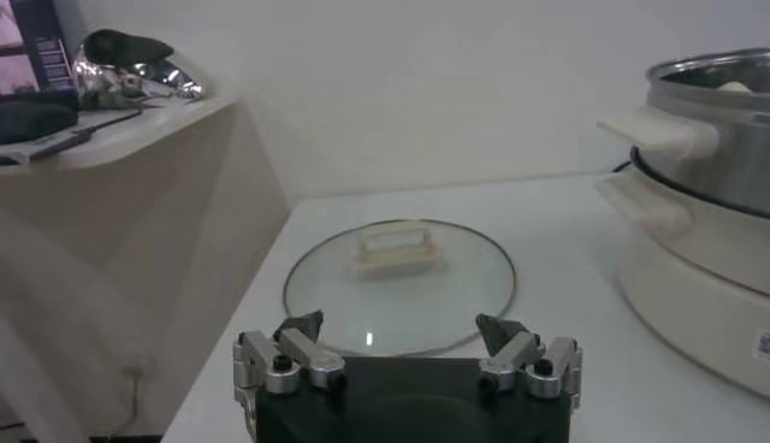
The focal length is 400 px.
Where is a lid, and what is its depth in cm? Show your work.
Position in the image: (401, 284)
Edge pixels: (283, 287), (515, 287)
Apparent span = 515 - 283 = 232 px
True span ≈ 27.8 cm
Depth = focal length * true span / apparent span = 400 * 27.8 / 232 = 47.9 cm
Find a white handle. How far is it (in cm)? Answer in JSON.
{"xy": [650, 133], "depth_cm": 28.0}
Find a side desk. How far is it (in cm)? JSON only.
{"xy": [110, 131], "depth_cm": 43.8}
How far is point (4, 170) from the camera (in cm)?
35.9
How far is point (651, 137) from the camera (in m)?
0.273
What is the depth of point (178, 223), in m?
0.787
